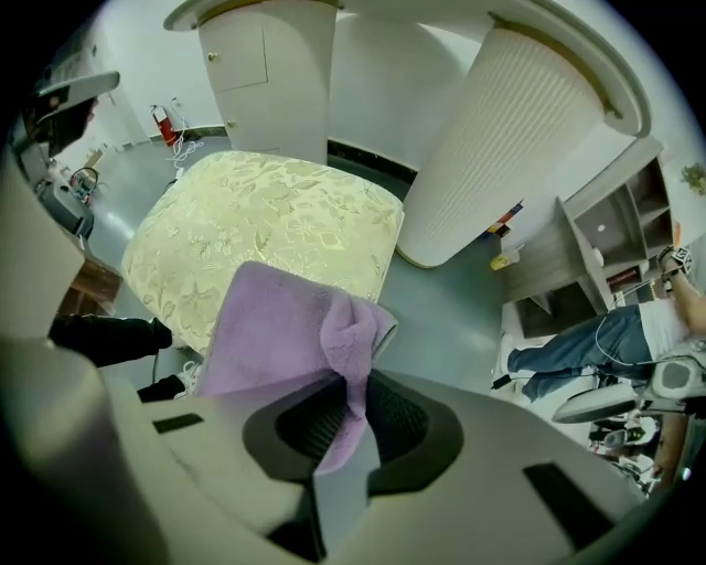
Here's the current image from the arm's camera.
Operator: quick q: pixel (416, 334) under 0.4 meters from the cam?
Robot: nope
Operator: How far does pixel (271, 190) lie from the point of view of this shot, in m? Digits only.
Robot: 0.15
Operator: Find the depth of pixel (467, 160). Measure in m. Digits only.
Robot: 0.27
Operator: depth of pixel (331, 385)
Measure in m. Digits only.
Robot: 0.09
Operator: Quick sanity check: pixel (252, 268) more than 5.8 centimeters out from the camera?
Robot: yep
